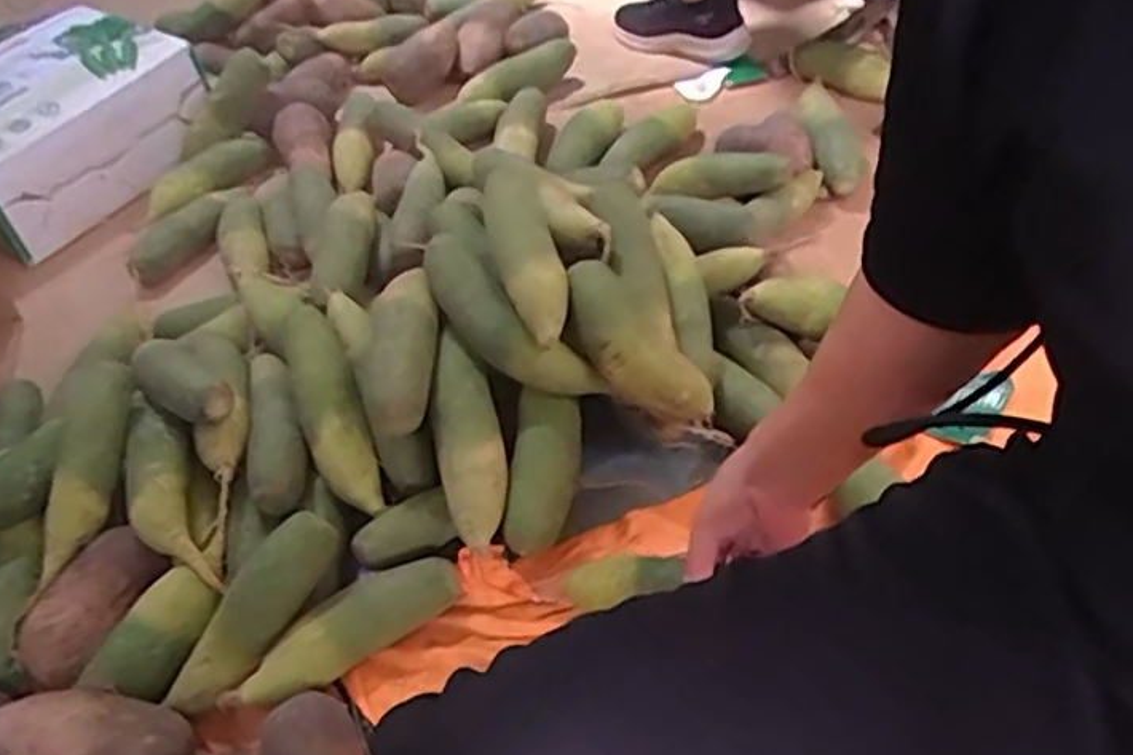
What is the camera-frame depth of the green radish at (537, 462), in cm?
80.2
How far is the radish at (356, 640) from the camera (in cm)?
73.5
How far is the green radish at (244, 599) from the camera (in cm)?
71.5
